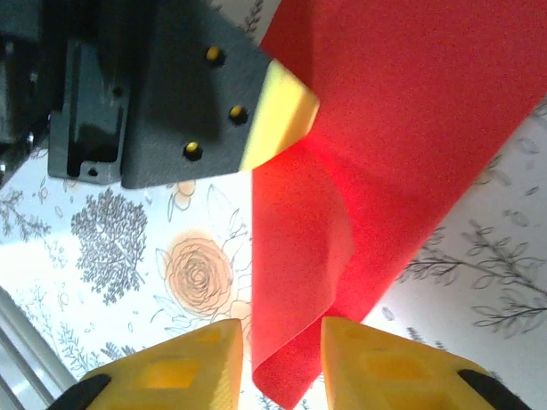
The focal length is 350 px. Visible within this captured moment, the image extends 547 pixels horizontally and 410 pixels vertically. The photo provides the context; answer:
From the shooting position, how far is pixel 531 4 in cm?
10.4

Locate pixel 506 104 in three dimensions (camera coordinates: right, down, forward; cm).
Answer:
(7.5, -3.2, 11.0)

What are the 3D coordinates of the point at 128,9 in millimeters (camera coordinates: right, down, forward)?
(-35, -48, 84)

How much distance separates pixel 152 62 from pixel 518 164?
0.115 m

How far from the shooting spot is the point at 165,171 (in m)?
0.104

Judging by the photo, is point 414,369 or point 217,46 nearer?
point 414,369

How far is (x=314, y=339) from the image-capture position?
0.454ft

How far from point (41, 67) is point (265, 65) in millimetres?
54

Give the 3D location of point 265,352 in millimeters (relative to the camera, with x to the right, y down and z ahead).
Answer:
(-3, 58, 137)

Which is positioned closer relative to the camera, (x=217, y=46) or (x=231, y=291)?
(x=217, y=46)

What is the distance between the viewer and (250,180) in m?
0.151

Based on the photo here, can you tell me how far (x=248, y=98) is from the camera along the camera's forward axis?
3.94 inches

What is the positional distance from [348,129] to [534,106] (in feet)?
0.195

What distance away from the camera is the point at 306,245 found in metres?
0.131

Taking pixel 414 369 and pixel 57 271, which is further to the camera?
pixel 57 271

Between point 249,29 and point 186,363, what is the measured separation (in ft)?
0.430

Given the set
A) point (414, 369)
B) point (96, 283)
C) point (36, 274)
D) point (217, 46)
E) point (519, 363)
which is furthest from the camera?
point (36, 274)

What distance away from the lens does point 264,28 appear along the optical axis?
144 millimetres

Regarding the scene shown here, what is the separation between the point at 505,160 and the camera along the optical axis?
0.112 metres

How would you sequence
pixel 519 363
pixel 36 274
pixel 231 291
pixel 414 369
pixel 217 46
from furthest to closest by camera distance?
pixel 36 274, pixel 231 291, pixel 519 363, pixel 217 46, pixel 414 369

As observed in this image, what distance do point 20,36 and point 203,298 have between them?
0.421 ft

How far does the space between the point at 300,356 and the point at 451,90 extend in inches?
4.47

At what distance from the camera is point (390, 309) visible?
13.1cm
